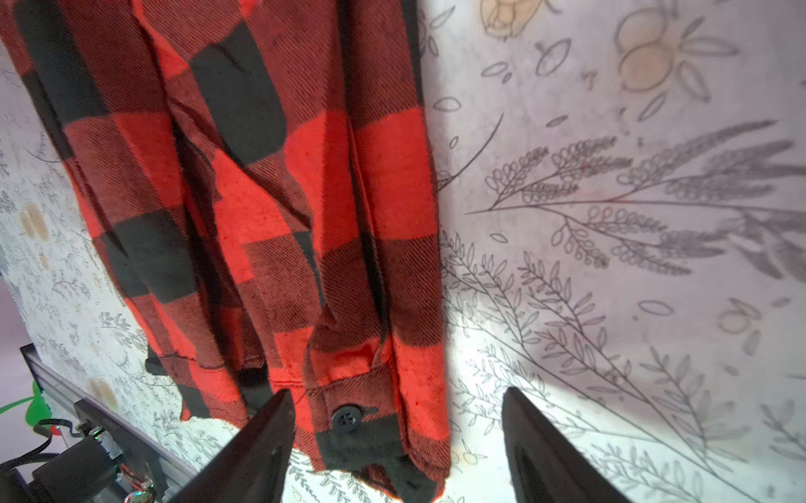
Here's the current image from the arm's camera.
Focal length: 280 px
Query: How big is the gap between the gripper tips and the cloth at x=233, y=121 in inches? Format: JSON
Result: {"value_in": 4.7}
